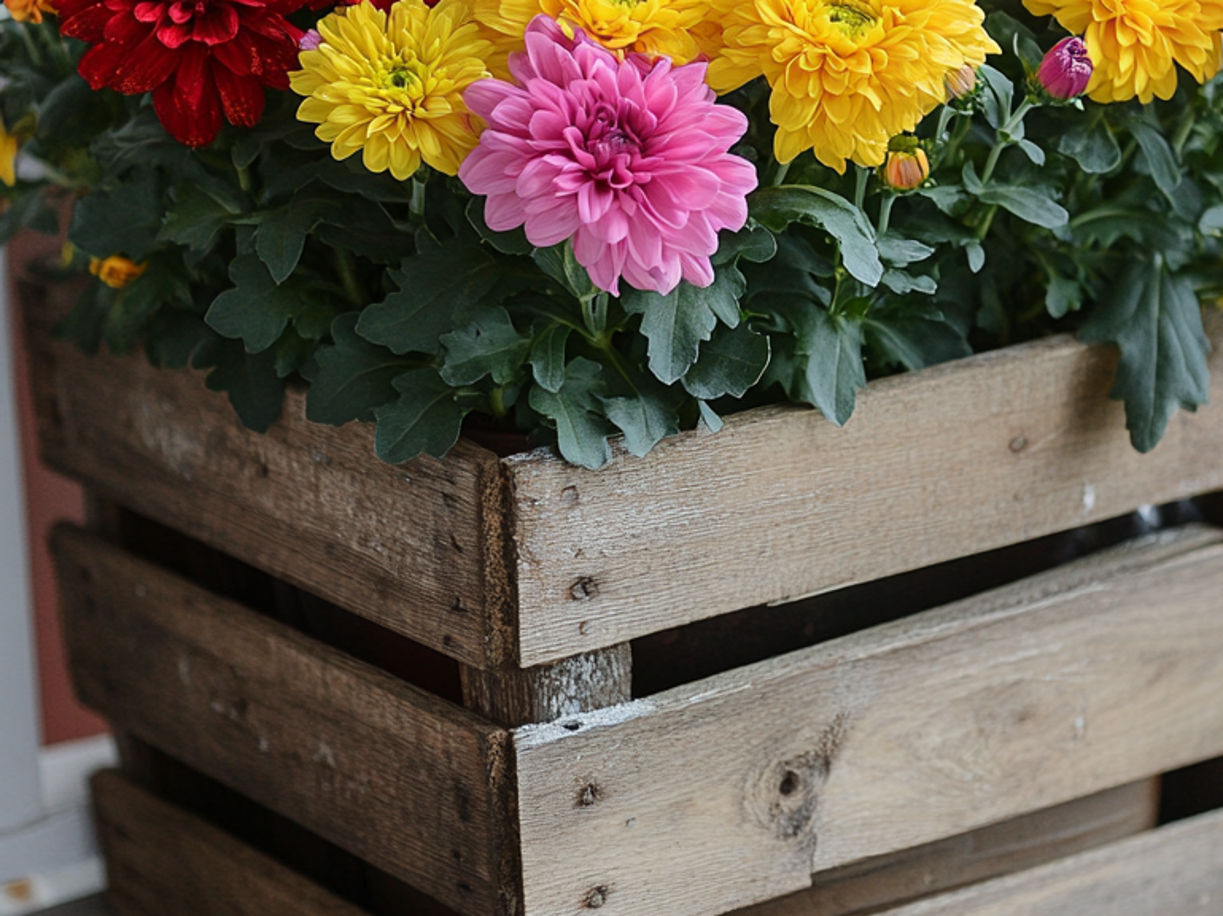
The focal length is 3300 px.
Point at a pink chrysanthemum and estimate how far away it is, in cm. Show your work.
Location: (609, 159)
Opposite edges: (471, 85), (735, 231)
Apparent span = sqrt((735 - 471)^2 + (231 - 85)^2) = 302 px
Actual span ≈ 8.0 cm
Depth = focal length * actual span / apparent span = 3300 * 8.0 / 302 = 87.4 cm
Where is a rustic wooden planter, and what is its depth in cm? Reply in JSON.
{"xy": [721, 737], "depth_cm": 97.6}
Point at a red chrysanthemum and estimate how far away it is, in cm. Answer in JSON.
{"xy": [191, 0], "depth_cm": 91.8}
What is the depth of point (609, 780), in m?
0.959
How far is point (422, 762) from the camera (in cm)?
97.6
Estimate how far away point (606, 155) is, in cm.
87.0
